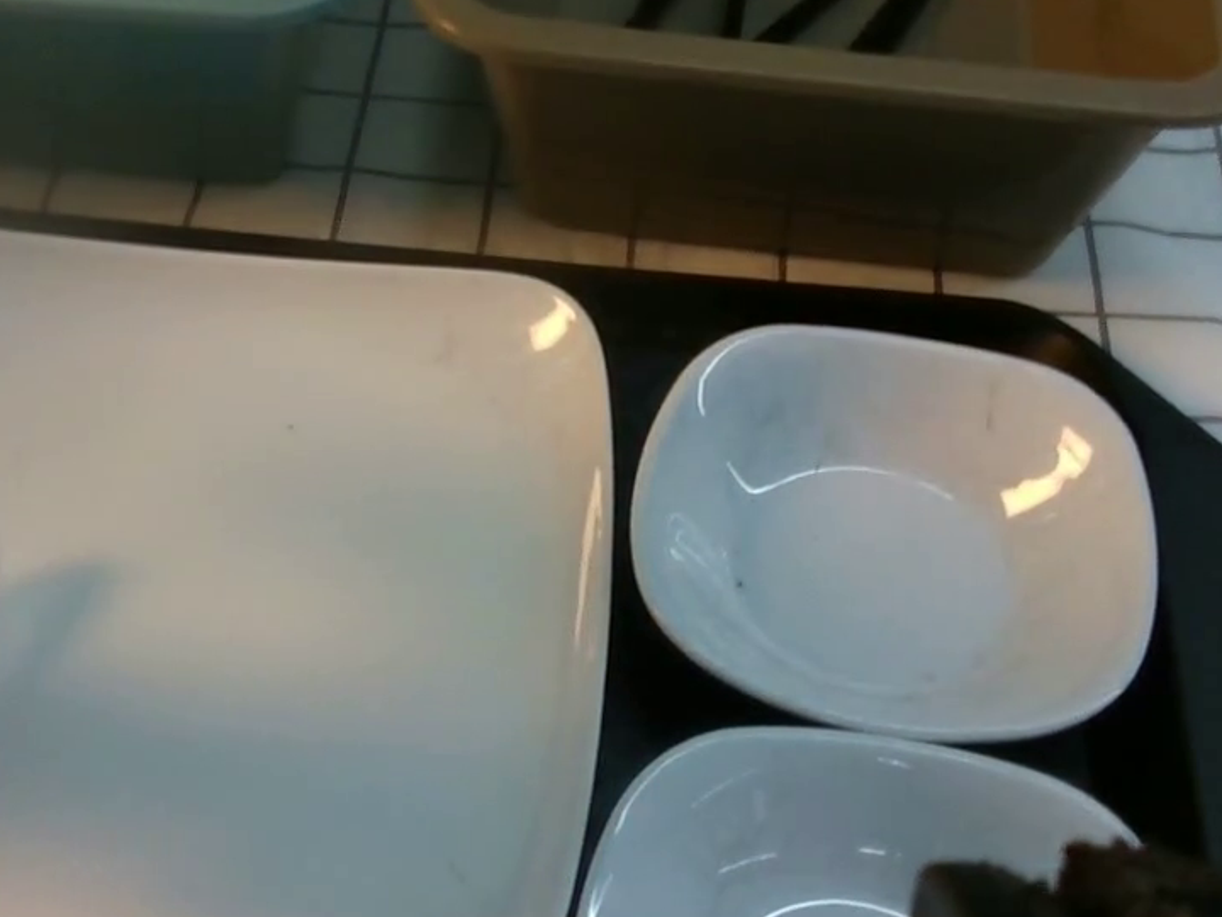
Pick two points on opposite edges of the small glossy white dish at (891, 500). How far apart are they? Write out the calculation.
Physical size ≈ 13.1 cm
Opposite edges: (635, 496), (1155, 574)
Apparent size = √((1155 − 635)² + (574 − 496)²) = 526 px
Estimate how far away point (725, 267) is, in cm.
49.8
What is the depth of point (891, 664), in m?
0.405
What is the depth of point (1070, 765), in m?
0.385
